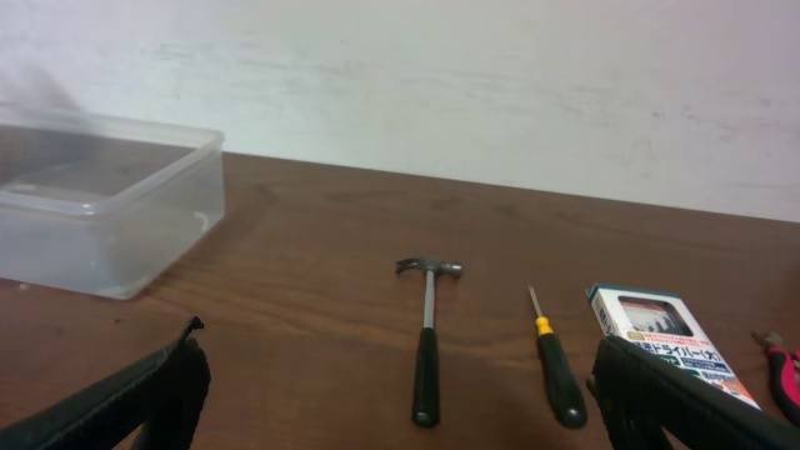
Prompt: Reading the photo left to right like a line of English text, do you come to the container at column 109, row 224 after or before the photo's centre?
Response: before

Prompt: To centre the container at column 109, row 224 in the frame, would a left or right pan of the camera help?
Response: left

